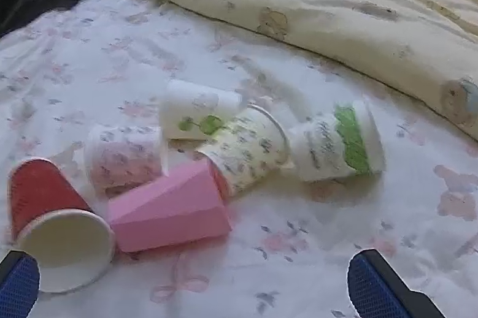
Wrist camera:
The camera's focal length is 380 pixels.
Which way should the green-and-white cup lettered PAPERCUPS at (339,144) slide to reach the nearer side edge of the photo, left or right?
right
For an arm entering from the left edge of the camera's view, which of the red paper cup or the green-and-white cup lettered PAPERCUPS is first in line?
the red paper cup
